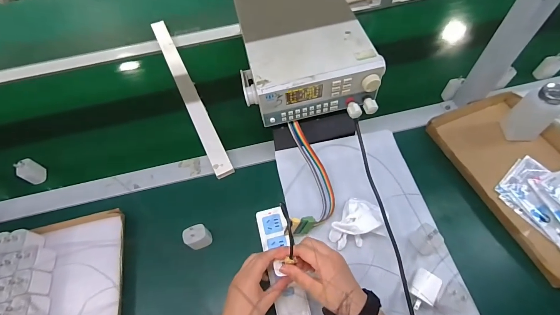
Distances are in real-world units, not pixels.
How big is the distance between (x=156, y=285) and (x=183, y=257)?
0.214ft

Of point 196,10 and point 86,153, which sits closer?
point 86,153

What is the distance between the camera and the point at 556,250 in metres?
0.489

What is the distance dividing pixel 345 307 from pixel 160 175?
45.7 centimetres

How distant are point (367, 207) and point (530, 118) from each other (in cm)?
36.8

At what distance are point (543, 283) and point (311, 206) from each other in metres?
0.396

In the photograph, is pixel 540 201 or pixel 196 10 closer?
pixel 540 201

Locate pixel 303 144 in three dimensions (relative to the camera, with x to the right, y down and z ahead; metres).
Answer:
(0.045, -0.026, 0.553)

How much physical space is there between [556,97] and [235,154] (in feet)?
1.997

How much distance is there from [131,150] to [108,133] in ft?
0.205

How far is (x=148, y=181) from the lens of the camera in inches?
24.51

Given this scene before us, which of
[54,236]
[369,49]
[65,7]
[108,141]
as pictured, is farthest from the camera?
[65,7]

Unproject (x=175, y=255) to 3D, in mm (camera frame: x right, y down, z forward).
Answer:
(-204, 191, 556)

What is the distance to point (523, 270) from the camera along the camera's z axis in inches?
19.40

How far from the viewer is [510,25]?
48.6cm

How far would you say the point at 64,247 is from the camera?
54.7cm

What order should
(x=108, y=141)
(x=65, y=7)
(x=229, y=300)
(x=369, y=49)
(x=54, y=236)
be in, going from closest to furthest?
(x=229, y=300) < (x=369, y=49) < (x=54, y=236) < (x=108, y=141) < (x=65, y=7)

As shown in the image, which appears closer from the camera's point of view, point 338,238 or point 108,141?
point 338,238

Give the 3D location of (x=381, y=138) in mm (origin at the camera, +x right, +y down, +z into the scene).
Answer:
(219, -42, 619)

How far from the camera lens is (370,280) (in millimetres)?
487

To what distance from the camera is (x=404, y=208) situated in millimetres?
542

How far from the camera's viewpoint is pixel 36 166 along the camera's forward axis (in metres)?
0.639

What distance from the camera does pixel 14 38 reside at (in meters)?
1.069
